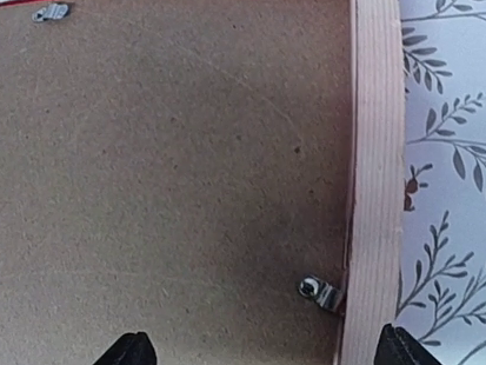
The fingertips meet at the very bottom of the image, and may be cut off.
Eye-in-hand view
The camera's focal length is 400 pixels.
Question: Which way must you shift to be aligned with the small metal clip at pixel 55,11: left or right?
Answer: left

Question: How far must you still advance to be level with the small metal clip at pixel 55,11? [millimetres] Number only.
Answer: 109

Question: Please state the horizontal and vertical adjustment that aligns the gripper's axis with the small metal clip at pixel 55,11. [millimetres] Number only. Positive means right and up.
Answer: -92, 75

